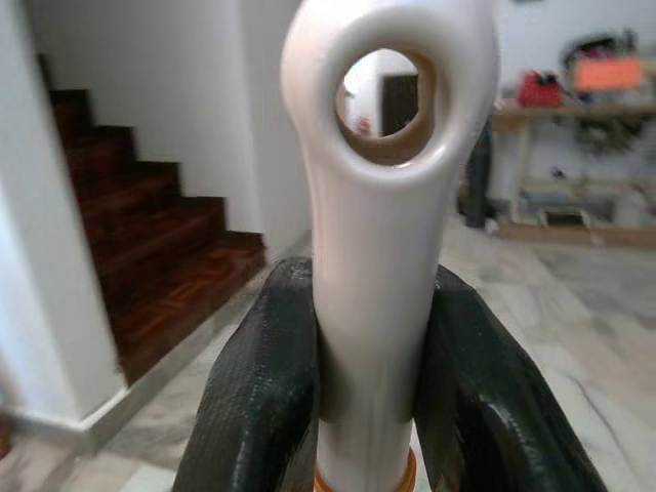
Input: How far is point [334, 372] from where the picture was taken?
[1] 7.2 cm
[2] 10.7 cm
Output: [1]
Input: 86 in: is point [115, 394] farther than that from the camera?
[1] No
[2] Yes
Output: [1]
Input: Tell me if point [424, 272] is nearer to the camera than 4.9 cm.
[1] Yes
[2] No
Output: [2]
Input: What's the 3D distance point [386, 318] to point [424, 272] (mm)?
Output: 9 mm.
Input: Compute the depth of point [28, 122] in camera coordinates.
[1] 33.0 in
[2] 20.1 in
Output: [1]
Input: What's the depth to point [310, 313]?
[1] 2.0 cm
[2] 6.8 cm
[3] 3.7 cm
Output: [2]
